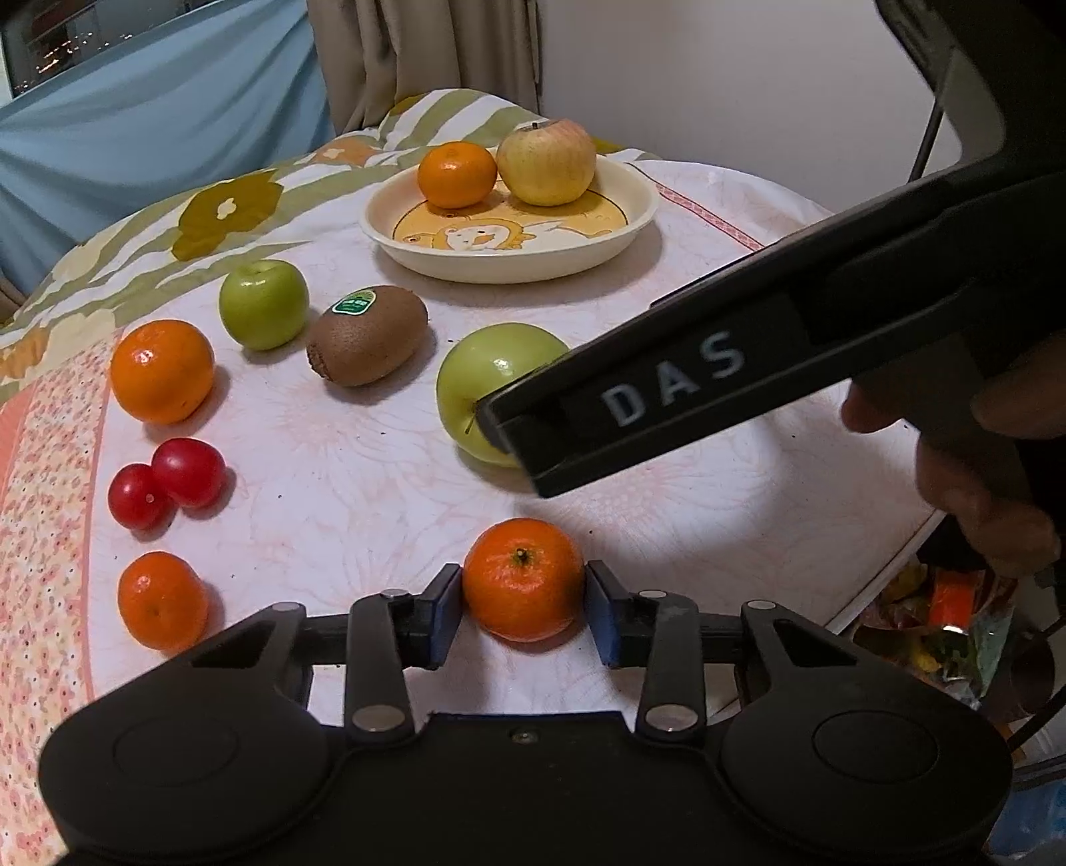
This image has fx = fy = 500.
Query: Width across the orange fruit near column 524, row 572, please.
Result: Approx. 3.4 centimeters.
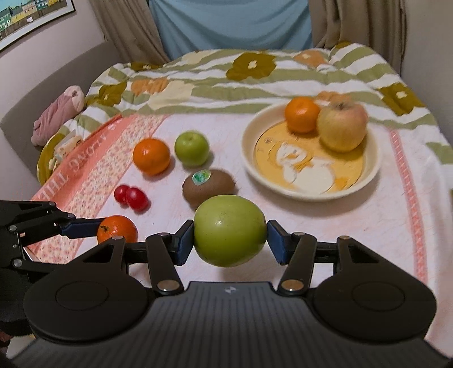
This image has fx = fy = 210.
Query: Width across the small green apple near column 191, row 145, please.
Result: Approx. 5.1 centimeters.
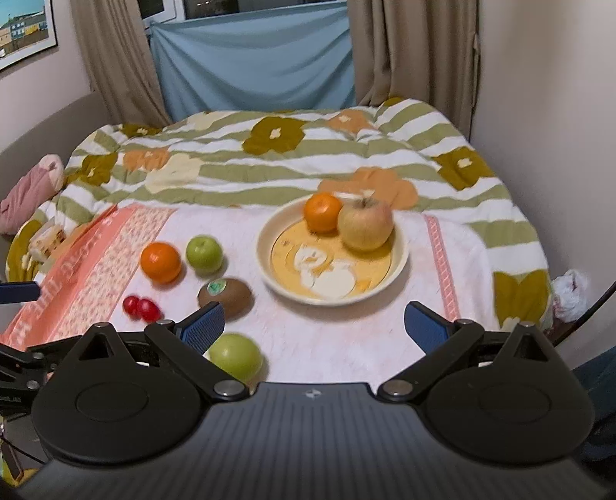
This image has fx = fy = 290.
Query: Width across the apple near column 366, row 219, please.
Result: Approx. 7.1 centimeters.
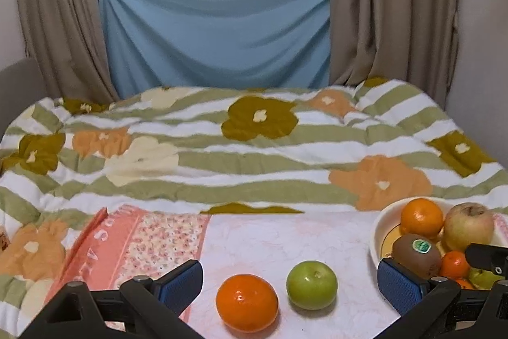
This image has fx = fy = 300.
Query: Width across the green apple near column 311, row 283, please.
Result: Approx. 5.1 centimeters.
